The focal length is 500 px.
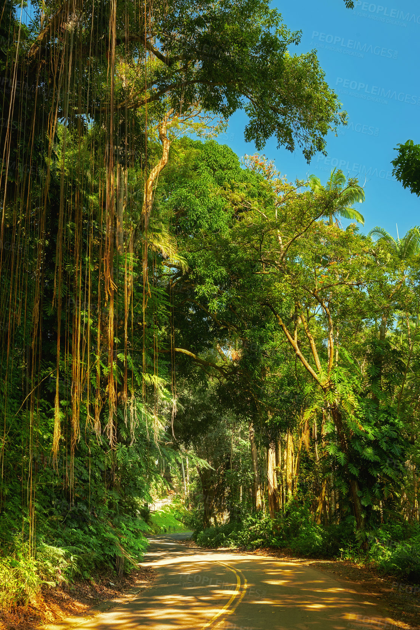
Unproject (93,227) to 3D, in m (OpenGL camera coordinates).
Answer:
(-2.20, 1.65, -9.50)

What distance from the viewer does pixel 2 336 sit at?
6284 millimetres

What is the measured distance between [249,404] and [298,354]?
244cm

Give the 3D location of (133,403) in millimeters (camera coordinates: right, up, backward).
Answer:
(-1273, -1461, -8319)

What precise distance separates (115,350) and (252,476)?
1844 centimetres

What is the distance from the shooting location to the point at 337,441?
528 inches

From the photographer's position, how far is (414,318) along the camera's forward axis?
18.3 m

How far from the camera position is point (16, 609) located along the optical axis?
586 cm

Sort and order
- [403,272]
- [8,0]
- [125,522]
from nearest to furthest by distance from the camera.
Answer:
[8,0] → [125,522] → [403,272]

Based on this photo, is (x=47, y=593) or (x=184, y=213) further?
(x=184, y=213)

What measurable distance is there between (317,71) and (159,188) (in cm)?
653

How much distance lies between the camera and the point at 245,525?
19.4 m

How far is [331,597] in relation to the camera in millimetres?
7607

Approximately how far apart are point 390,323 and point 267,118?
31.4 ft

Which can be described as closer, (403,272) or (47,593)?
(47,593)

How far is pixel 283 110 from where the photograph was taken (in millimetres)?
9235

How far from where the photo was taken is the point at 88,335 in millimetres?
4080

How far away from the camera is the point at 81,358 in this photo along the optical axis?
910cm

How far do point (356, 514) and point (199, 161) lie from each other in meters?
11.6

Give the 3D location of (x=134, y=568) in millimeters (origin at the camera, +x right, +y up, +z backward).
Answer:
(-1573, -5267, -10429)

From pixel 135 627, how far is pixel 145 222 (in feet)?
15.7

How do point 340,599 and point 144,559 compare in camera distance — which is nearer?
point 340,599

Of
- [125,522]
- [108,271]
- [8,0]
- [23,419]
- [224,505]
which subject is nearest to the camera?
[108,271]
